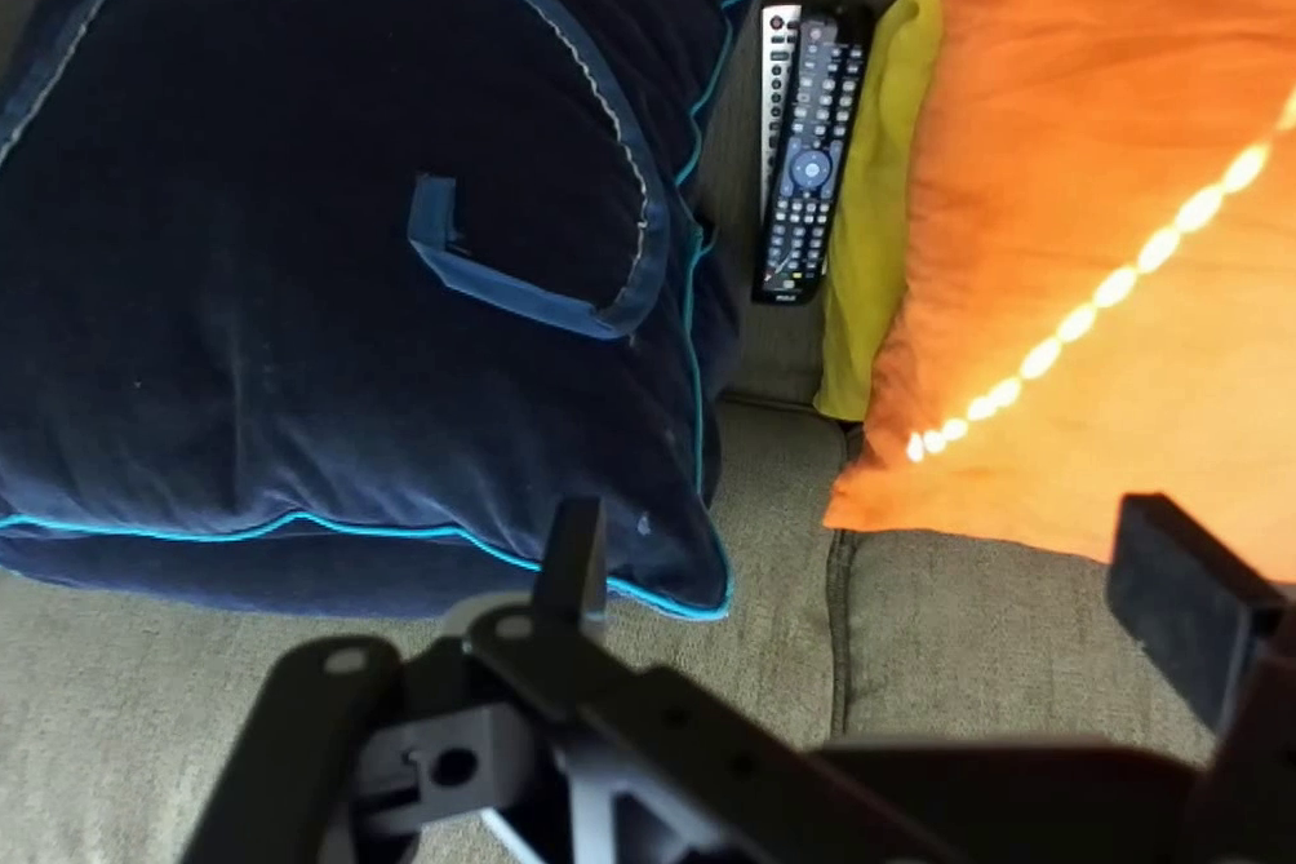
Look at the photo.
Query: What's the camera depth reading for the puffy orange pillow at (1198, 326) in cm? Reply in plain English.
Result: Roughly 47 centimetres.
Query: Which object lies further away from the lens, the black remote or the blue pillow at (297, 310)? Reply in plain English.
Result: It's the black remote.
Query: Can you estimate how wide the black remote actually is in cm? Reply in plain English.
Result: Around 5 centimetres, I'd say.
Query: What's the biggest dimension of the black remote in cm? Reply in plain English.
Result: Maybe 20 centimetres.
